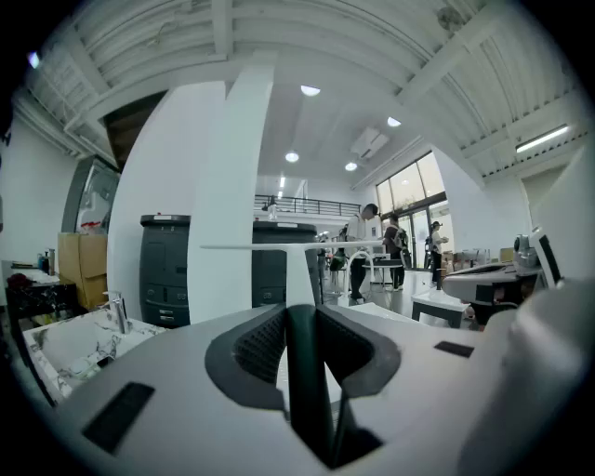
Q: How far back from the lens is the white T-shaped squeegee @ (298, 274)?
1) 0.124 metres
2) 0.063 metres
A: 1
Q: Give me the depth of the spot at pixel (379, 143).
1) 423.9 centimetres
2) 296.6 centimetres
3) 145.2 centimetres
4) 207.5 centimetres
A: 1
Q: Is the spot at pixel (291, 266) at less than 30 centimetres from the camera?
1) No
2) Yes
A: 2
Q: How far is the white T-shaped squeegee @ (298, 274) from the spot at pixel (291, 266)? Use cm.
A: 1.3 centimetres
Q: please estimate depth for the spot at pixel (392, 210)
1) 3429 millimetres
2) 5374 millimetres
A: 2
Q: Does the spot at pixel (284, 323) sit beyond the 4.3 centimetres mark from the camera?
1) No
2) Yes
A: 2
